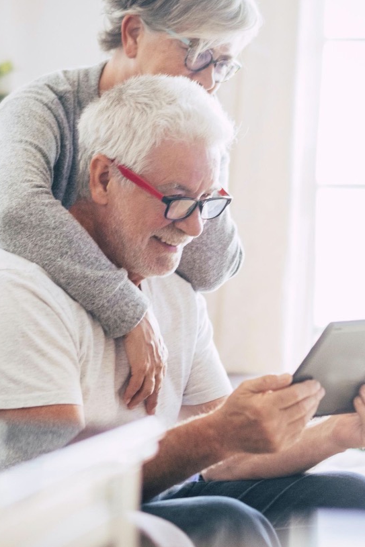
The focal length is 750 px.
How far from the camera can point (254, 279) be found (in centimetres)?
312

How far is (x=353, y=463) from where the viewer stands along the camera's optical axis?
273cm

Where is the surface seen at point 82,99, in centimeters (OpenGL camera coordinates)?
(-21, 37, -156)

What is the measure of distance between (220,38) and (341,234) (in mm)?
1994

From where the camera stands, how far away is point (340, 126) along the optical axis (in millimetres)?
3347

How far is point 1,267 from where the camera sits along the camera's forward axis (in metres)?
1.14

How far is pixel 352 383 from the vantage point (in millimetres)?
1225

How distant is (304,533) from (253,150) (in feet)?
7.47

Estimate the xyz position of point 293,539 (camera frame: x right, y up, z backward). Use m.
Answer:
(0.15, -0.35, -1.00)

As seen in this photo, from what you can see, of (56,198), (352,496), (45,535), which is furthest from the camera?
(56,198)

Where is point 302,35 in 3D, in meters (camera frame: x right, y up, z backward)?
(0.51, 1.02, -3.20)

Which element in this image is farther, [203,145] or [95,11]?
[95,11]

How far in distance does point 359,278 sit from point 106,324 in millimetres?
2370

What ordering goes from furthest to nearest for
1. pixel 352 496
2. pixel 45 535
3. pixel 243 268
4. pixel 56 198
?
pixel 243 268 > pixel 56 198 > pixel 352 496 > pixel 45 535

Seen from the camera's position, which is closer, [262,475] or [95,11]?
[262,475]

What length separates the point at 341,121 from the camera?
334cm

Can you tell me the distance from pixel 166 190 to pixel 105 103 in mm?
195

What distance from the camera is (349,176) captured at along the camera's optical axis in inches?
133

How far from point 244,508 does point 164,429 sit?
167mm

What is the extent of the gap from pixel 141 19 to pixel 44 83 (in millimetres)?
242

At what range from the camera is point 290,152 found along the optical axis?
3.12 m

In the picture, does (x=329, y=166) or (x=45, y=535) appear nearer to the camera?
(x=45, y=535)

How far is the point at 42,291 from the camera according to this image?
115 centimetres
